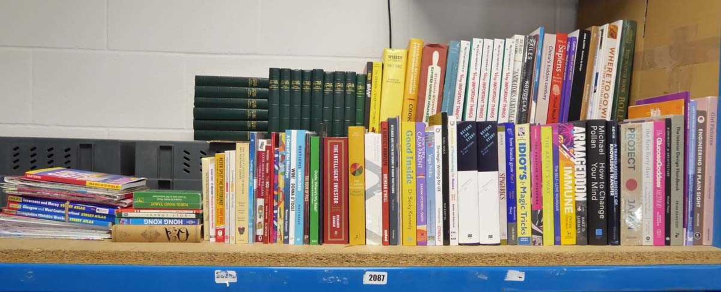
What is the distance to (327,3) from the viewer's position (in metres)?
1.25

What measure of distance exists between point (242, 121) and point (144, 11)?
19.2 inches

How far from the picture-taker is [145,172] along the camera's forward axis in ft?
3.31

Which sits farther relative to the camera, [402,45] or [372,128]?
[402,45]

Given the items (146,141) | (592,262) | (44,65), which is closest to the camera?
(592,262)

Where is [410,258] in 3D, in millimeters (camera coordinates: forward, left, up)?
(798, -91, -205)

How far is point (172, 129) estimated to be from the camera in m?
1.24

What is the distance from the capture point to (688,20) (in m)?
0.89

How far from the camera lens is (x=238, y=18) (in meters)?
1.24

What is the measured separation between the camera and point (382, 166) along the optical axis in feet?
2.84

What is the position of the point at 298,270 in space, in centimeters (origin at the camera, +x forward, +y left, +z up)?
(79, 11, -22)

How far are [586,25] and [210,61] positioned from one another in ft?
3.47

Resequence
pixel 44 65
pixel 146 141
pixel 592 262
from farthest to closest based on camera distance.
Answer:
pixel 44 65, pixel 146 141, pixel 592 262

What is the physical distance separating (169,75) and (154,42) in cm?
10

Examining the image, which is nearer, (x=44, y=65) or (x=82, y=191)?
(x=82, y=191)

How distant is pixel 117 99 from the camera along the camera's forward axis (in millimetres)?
1239

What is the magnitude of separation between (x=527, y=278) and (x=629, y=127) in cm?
36

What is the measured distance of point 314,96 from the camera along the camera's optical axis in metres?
1.03

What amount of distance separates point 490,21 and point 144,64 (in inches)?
39.3

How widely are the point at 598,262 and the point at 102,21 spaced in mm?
1357

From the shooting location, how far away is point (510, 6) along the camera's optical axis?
129cm

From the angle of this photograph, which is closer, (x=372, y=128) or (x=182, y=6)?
(x=372, y=128)

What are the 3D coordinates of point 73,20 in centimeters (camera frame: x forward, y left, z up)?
(123, 80, 35)
